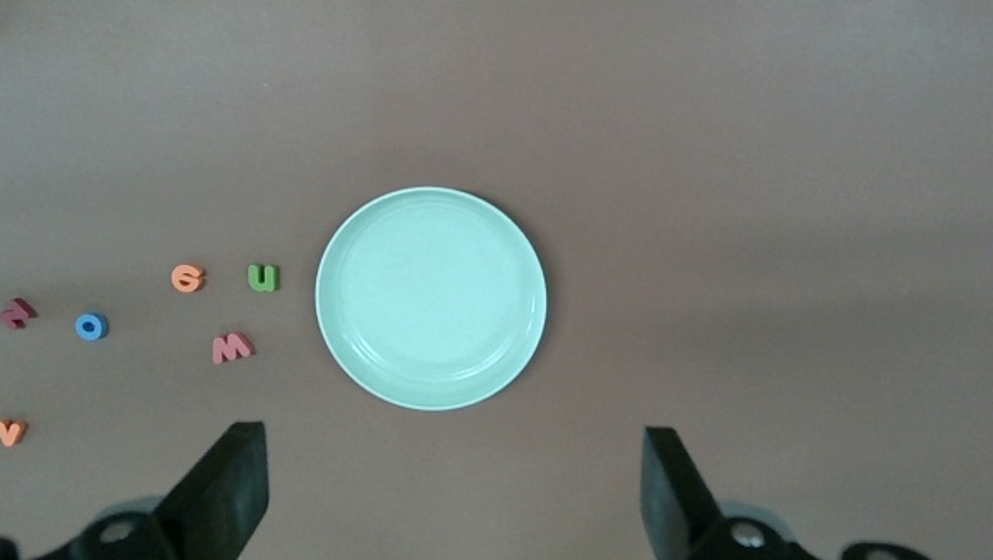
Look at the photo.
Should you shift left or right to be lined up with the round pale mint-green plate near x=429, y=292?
left
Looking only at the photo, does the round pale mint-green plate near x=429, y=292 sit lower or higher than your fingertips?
higher
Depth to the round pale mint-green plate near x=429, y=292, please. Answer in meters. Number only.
0.566
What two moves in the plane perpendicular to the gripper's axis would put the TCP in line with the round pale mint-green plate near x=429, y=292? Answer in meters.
left by 0.050, down by 0.061
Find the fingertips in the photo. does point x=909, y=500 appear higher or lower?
lower
